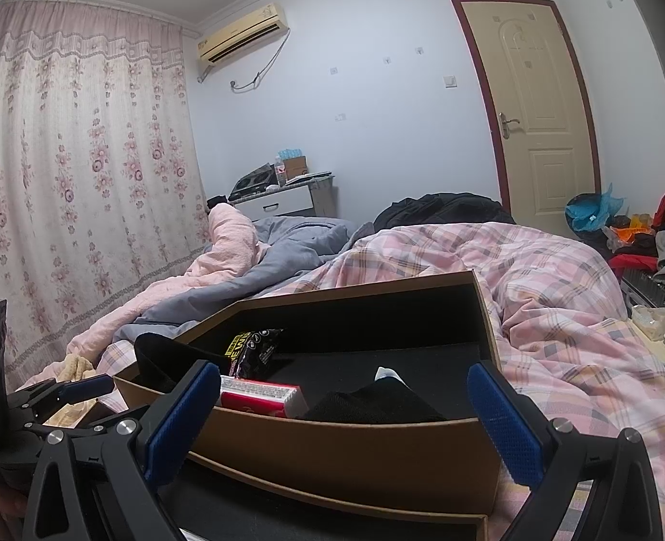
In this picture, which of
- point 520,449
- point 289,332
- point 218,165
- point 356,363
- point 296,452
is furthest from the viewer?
point 218,165

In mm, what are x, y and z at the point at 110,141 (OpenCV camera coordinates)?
(-1162, -686, 1115)

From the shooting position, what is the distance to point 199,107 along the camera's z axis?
1836 millimetres

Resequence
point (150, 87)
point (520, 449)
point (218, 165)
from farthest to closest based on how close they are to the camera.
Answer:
1. point (218, 165)
2. point (150, 87)
3. point (520, 449)

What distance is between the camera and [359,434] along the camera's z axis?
0.315ft

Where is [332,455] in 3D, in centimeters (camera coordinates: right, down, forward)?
(0.0, 7.6, 10.5)

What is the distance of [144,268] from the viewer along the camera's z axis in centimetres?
136.1

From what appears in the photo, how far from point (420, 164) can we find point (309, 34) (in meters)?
1.218

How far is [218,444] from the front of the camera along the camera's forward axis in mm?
138

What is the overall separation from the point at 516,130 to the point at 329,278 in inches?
69.14

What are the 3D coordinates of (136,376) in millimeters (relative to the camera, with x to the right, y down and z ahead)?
(-179, 94, 213)

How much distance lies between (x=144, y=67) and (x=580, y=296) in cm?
221.7

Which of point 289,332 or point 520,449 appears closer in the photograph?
point 520,449

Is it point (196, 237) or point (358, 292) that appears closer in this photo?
point (358, 292)

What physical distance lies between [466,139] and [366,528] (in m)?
1.931

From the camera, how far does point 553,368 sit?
0.198 meters

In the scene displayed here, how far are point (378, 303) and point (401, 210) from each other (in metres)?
0.721

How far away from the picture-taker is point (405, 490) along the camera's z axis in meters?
0.098

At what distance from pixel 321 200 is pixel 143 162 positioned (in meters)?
1.108

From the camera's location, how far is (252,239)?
23.59 inches

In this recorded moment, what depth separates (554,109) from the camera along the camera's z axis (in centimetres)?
128.8

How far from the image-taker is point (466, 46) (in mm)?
1332
